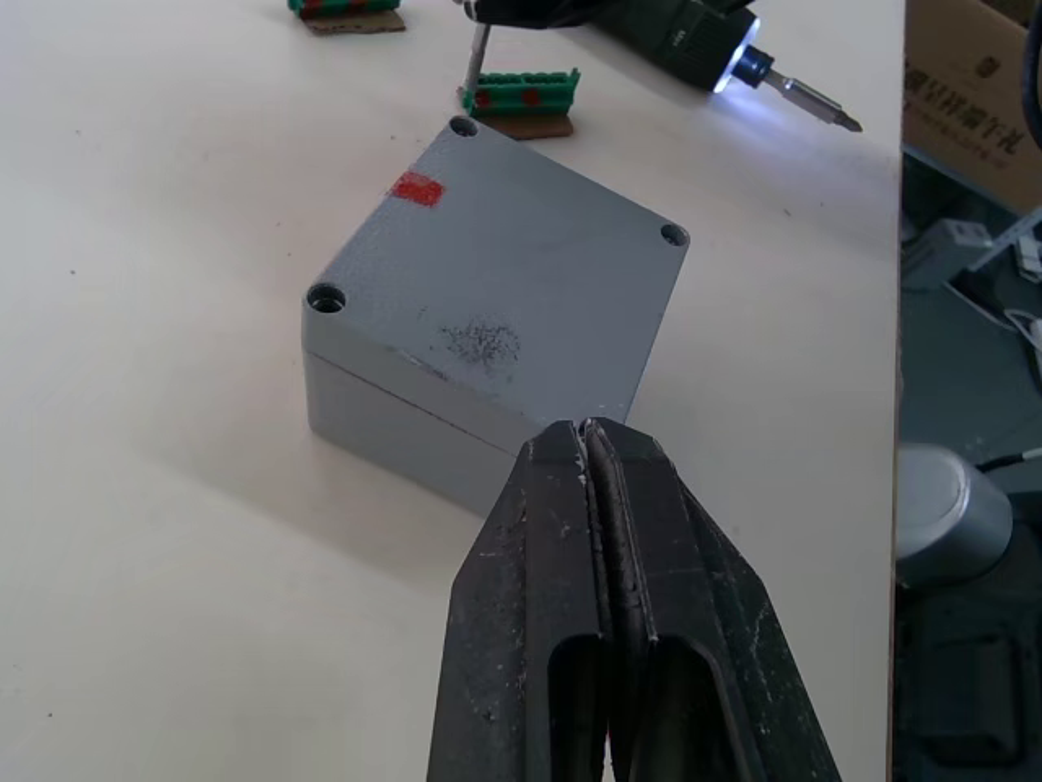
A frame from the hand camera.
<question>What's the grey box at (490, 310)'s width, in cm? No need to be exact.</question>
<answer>My estimate is 7 cm.</answer>
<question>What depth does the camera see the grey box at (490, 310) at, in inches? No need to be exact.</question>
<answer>Depth: 6 in.</answer>
